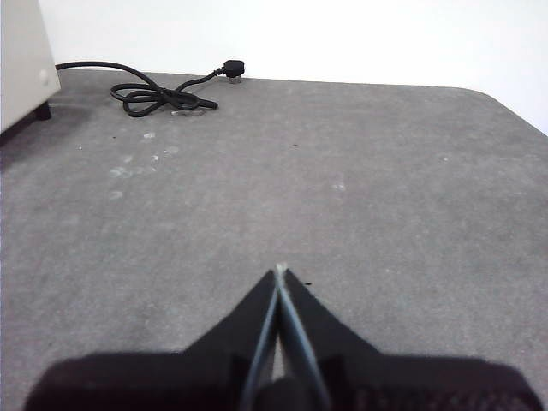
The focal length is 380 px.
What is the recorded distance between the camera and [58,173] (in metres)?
0.40

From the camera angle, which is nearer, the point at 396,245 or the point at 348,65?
the point at 396,245

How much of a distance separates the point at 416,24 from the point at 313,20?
0.590 feet

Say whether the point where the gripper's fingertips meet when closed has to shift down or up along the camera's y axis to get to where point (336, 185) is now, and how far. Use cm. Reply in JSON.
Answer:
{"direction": "up", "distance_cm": 4.6}

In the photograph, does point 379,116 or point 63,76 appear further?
point 63,76

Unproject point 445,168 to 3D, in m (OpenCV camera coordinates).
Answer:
(0.198, -0.043, 0.464)

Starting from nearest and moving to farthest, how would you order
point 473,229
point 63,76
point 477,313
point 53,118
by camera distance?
point 477,313, point 473,229, point 53,118, point 63,76

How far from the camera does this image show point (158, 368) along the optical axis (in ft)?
0.18

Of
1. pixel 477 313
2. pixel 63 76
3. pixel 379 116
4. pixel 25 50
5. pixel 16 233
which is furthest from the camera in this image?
pixel 63 76

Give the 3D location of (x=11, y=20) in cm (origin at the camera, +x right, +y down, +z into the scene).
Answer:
(-28.3, -19.4, 40.3)

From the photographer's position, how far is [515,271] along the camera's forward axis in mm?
319

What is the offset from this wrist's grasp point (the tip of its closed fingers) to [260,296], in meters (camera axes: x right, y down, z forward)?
(-0.005, -0.001, -0.029)

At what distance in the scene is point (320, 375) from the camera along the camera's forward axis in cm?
7.1

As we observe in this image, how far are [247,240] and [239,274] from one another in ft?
0.14

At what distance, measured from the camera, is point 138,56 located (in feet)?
2.30

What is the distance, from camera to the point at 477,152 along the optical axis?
50.9cm

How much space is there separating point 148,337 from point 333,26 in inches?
24.15

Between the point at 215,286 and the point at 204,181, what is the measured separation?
153mm

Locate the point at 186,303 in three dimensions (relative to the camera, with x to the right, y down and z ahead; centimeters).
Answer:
(-6.6, 6.9, 26.9)

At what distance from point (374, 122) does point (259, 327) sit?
0.53 m

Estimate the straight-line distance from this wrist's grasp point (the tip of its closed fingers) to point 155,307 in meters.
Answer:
0.16

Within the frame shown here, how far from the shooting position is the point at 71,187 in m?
0.38

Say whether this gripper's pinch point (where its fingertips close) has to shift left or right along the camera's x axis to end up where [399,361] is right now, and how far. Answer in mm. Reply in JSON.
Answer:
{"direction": "right", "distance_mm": 17}

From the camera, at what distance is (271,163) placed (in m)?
0.45

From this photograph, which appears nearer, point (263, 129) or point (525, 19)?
point (263, 129)

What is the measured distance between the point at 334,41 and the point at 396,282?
528 millimetres

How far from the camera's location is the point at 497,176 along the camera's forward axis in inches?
17.95
